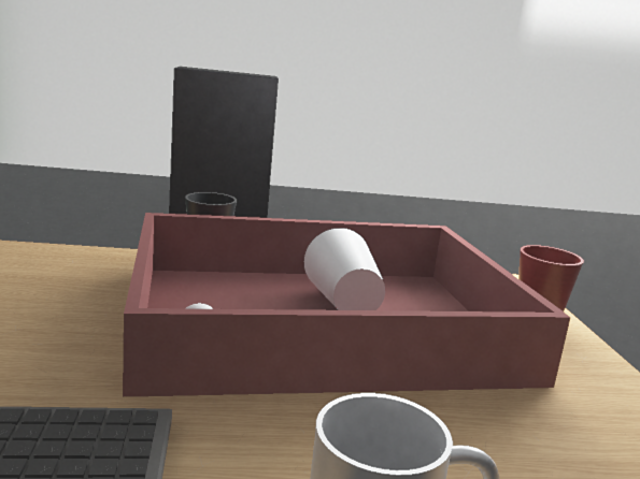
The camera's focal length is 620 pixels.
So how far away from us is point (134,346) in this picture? About 50.1 centimetres.
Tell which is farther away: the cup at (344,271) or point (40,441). The cup at (344,271) sits farther back.
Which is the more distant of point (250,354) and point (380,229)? Farther: point (380,229)
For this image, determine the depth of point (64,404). 49.5 centimetres.
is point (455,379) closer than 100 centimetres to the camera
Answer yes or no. yes
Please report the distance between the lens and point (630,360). Approximately 256.7 centimetres.
